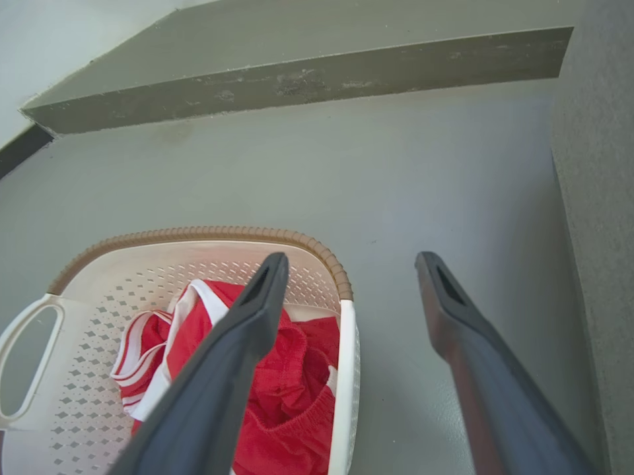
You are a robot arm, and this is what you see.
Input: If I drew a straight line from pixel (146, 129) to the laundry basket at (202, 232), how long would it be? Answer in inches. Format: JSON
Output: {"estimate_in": 17.9}
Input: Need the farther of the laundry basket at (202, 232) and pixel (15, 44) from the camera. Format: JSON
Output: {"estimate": "pixel (15, 44)"}
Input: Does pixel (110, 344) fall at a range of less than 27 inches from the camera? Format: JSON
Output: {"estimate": true}
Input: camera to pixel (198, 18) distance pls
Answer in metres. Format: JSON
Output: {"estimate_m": 0.647}
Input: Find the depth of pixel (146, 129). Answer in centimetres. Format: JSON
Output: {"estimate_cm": 63.9}
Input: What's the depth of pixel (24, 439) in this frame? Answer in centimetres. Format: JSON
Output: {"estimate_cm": 26.8}
